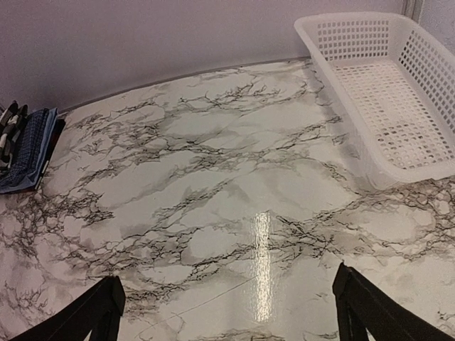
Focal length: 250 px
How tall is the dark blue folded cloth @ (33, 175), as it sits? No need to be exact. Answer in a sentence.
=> It stands 0.05 m high.
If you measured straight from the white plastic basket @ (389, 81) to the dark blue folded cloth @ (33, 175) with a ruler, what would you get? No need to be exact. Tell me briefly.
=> Roughly 0.78 m.
